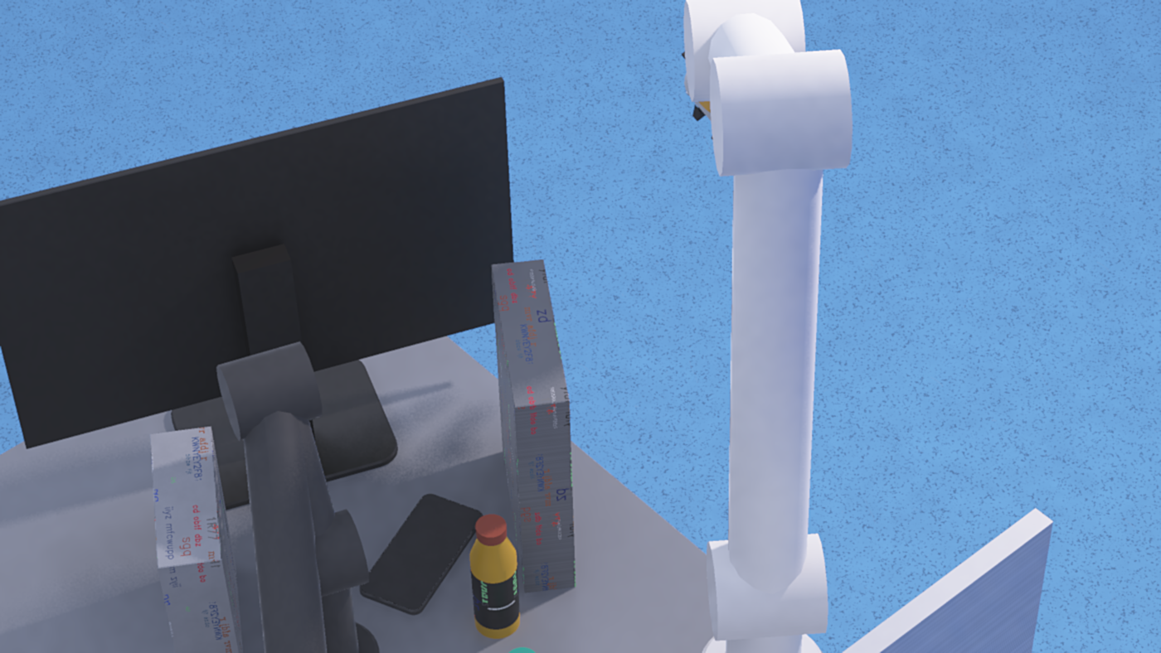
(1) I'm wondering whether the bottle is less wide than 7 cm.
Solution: Yes
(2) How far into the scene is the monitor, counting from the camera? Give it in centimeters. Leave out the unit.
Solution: 264
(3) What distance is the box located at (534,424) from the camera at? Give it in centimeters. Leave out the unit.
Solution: 251
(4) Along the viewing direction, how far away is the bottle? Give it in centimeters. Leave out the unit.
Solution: 258
